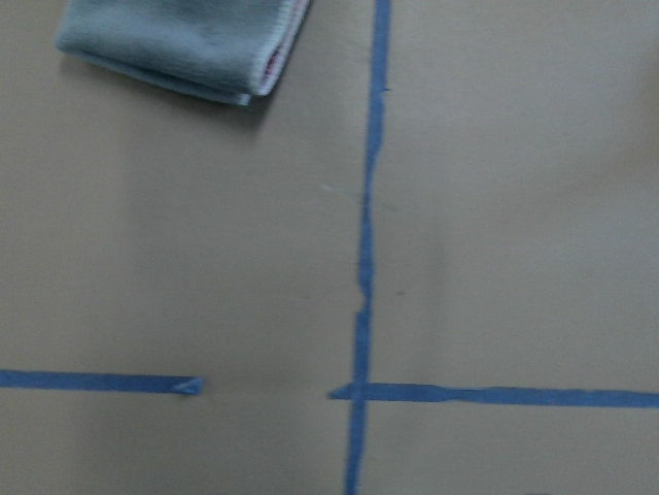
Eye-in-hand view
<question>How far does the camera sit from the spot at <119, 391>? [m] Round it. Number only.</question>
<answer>0.28</answer>
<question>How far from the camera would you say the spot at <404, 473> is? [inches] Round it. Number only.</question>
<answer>11</answer>
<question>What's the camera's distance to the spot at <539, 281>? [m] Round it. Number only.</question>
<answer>0.29</answer>
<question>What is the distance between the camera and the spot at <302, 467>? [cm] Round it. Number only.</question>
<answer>28</answer>
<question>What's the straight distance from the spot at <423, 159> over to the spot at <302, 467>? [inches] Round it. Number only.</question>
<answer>8</answer>
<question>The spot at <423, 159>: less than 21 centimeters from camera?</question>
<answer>No</answer>
